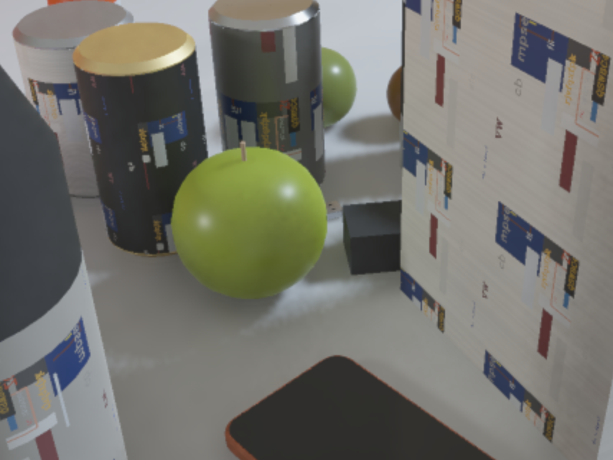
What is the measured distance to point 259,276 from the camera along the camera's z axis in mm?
444

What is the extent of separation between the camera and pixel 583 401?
359mm

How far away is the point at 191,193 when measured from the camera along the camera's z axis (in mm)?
449

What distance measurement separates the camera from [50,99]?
53.3 cm

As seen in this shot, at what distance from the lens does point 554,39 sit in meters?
0.310

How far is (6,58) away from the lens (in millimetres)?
776

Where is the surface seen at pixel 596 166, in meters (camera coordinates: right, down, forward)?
(0.101, -0.022, 0.310)

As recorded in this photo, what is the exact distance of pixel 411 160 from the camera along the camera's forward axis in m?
0.429

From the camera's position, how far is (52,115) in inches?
21.23

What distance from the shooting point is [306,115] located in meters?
0.530

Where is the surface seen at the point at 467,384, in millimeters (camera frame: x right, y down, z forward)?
(76, 73, 422)
